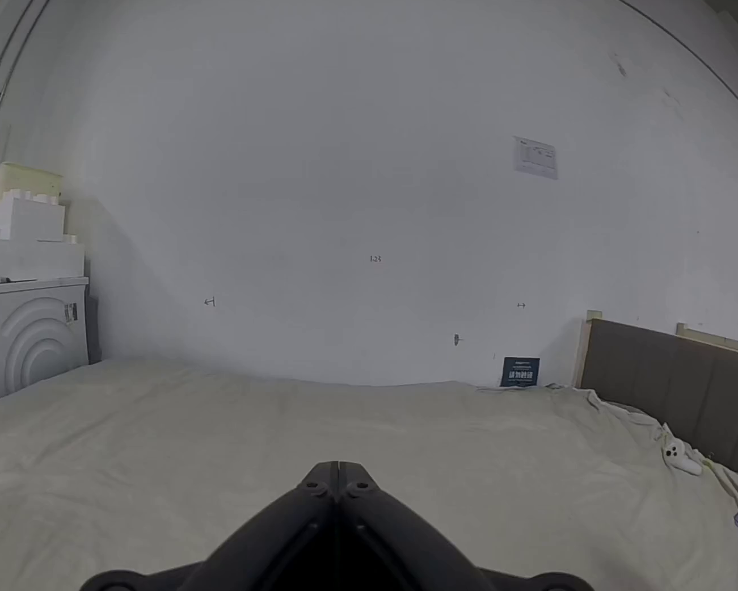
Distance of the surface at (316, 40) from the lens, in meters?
about 1.124 m

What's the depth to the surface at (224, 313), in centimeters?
about 116.8 cm

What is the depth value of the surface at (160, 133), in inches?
about 43.8 in

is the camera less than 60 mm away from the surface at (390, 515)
no

